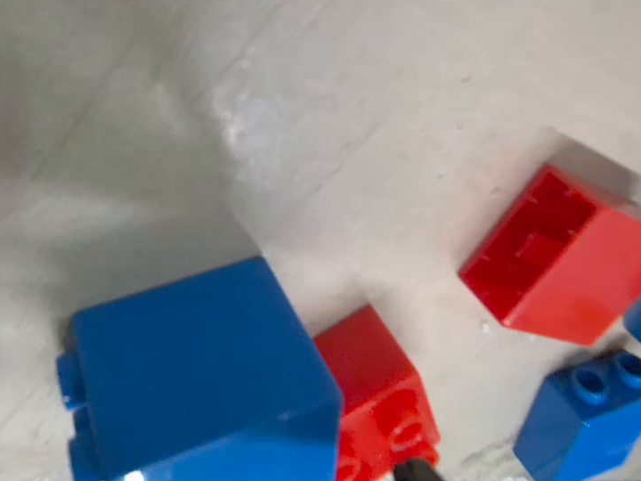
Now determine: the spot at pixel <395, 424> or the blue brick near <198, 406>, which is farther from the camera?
spot at pixel <395, 424>
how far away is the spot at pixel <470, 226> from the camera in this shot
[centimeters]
14.7
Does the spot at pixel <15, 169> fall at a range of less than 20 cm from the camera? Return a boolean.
True
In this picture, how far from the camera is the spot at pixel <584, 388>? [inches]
8.1
